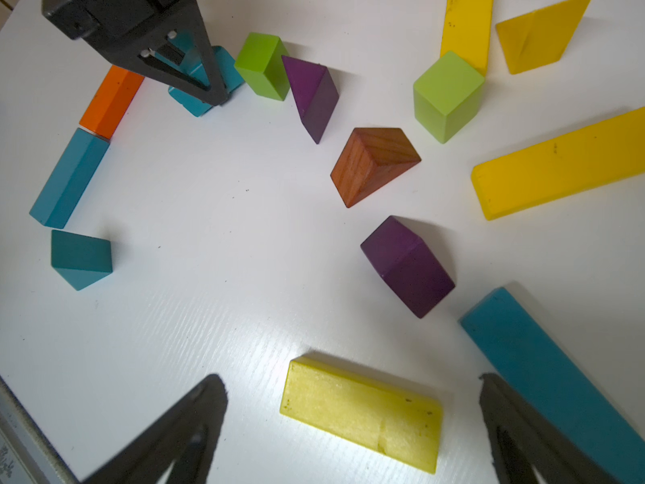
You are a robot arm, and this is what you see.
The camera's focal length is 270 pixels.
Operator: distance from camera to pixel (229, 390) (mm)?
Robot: 193 mm from the camera.
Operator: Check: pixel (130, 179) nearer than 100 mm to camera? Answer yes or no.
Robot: No
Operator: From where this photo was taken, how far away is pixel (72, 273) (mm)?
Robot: It's about 233 mm away.
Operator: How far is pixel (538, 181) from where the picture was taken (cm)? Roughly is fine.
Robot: Roughly 14 cm from the viewpoint.
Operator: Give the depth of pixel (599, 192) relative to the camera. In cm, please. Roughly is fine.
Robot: About 14 cm.
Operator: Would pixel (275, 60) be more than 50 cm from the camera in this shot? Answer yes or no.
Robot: No
